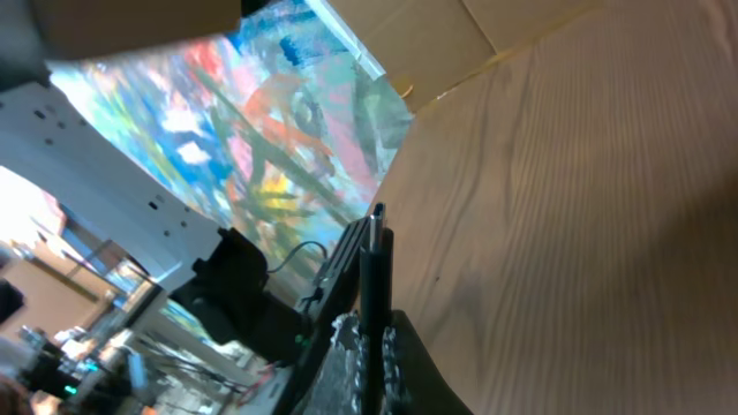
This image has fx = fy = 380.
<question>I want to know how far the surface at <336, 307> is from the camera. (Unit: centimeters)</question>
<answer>43.8 cm.</answer>
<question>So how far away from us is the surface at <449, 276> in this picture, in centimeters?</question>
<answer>36.2 cm.</answer>
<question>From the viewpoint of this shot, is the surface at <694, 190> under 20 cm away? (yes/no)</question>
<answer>No.</answer>
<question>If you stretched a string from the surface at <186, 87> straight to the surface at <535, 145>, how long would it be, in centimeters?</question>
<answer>99.2 cm.</answer>
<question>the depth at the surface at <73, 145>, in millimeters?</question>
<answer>297 mm.</answer>
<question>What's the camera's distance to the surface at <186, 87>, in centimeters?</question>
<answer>106.0 cm.</answer>
